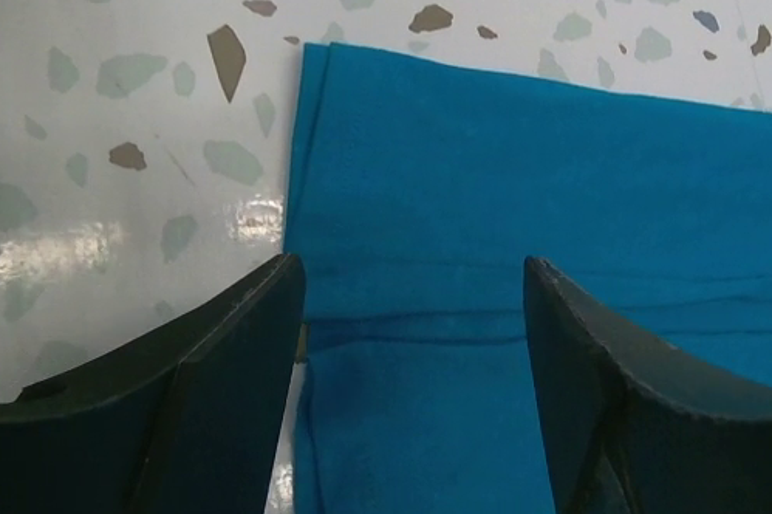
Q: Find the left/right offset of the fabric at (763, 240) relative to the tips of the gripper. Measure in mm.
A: Right by 154 millimetres.
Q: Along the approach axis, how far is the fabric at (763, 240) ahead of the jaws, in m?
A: 0.076 metres.
